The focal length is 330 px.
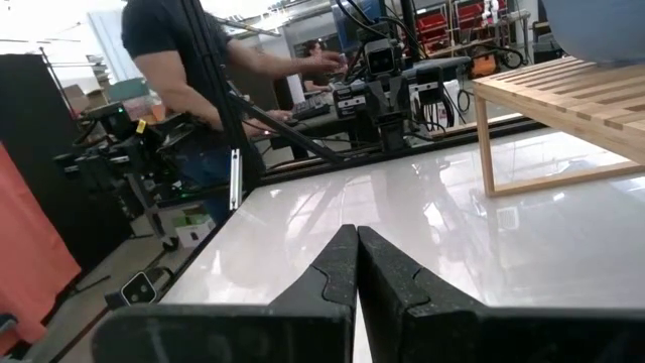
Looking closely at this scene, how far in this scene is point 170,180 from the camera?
916mm

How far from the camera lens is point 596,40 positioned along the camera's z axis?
28.2 centimetres

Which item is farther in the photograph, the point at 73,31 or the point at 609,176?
the point at 73,31

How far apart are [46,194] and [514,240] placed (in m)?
3.331

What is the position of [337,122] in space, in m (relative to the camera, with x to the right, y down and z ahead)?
(0.039, -0.231, 1.212)

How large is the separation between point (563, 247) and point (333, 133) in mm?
945

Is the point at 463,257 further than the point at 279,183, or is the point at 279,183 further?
the point at 279,183

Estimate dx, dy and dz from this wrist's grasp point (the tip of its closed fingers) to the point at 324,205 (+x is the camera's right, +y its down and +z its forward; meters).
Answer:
(-0.016, 0.022, 0.523)

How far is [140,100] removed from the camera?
2.799 meters

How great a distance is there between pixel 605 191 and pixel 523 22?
487.6 cm

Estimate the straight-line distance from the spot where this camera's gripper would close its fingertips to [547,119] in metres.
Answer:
0.232

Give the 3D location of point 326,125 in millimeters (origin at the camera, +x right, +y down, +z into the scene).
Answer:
(-3, -219, 1210)

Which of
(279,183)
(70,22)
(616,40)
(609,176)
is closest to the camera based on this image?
(616,40)

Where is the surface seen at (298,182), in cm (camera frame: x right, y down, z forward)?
(-7.0, -0.6, 81.1)

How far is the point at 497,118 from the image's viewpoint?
72.0cm

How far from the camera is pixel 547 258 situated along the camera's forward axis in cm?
34.3

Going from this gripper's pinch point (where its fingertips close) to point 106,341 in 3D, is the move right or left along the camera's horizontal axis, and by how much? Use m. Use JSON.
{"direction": "left", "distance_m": 0.034}

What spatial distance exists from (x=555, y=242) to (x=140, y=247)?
376.7cm

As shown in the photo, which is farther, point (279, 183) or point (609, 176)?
point (279, 183)

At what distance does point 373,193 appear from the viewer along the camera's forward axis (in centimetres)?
62.2

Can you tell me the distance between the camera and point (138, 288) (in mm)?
440

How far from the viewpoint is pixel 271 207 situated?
0.694 m

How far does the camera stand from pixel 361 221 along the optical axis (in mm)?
529

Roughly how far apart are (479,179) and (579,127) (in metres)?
0.352

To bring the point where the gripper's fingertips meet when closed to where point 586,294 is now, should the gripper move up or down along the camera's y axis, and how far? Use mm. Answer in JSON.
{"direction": "down", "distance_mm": 81}

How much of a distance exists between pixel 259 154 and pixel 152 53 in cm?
40.7

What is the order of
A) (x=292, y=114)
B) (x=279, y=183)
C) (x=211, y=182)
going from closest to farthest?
(x=279, y=183) < (x=211, y=182) < (x=292, y=114)
